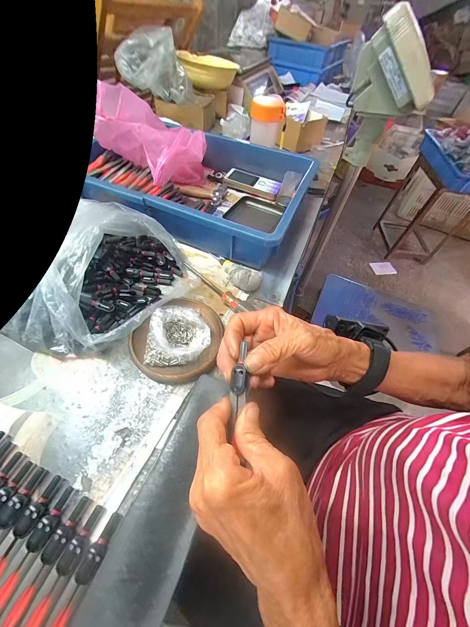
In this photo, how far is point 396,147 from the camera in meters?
1.85

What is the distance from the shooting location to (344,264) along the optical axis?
4.725 feet

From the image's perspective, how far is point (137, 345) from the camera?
30.3cm

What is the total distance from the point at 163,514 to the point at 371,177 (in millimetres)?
2421

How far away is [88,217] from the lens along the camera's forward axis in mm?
311

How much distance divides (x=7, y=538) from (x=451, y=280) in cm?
187.7

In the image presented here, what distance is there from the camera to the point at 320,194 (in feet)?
1.83

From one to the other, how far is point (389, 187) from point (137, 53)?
203.7 cm

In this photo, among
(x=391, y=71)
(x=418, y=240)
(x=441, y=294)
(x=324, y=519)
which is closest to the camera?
(x=324, y=519)

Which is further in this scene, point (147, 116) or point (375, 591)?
point (147, 116)

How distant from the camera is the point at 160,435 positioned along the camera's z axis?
0.25 meters

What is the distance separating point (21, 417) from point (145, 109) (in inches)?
20.78

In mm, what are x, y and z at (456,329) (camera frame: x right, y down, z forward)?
(1066, 75, 1171)

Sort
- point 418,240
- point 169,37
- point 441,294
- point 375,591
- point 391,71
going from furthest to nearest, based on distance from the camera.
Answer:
point 418,240 > point 441,294 > point 169,37 > point 391,71 > point 375,591

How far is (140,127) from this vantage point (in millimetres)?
377

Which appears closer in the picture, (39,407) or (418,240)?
(39,407)

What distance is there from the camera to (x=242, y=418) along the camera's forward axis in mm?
179

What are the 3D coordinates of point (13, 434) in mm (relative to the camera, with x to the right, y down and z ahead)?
(-223, 122, 245)

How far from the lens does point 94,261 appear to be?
0.33 m

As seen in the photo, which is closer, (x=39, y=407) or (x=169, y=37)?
(x=39, y=407)

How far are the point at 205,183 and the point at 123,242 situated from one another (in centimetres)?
27.2

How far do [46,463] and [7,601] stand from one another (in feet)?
0.29

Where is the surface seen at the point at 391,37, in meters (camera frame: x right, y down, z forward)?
(0.259, -0.455, 0.402)
